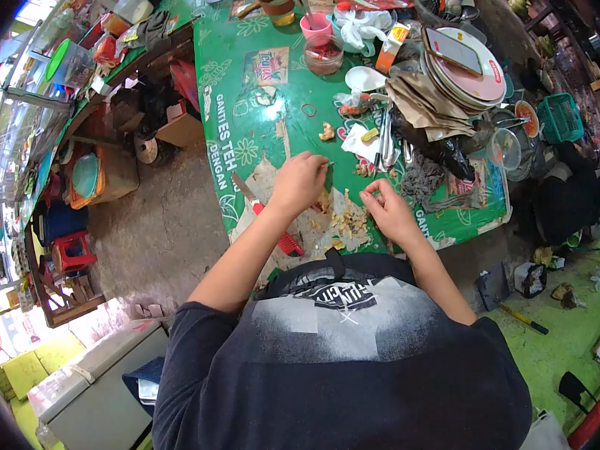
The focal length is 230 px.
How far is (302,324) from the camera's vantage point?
0.226 m

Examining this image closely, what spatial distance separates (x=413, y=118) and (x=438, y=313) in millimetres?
309

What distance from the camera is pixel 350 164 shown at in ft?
1.564

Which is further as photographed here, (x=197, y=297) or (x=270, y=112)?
(x=270, y=112)

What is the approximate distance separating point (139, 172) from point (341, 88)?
1568 millimetres

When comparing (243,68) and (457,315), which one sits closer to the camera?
(457,315)

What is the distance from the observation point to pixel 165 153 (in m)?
1.289

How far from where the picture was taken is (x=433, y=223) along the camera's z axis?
45.7 cm

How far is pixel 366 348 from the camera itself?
201 millimetres

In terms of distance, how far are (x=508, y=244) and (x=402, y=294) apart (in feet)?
5.454

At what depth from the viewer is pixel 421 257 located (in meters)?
0.351

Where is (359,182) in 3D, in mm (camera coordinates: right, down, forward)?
(126, -90, 478)

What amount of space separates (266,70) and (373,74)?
0.833 ft

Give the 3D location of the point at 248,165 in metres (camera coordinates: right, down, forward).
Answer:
(-0.118, -0.135, 0.504)

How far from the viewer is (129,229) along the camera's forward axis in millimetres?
1483

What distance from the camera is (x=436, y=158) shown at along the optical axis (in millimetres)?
411

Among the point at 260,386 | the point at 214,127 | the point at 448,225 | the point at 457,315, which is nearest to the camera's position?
the point at 260,386

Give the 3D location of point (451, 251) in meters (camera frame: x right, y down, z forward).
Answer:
(0.998, 0.181, 1.292)

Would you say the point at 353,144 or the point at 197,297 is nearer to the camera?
the point at 197,297

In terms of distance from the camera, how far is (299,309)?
24.5 centimetres

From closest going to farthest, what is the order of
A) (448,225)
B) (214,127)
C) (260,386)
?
1. (260,386)
2. (448,225)
3. (214,127)

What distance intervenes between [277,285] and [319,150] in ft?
0.959

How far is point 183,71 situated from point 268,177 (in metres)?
0.647
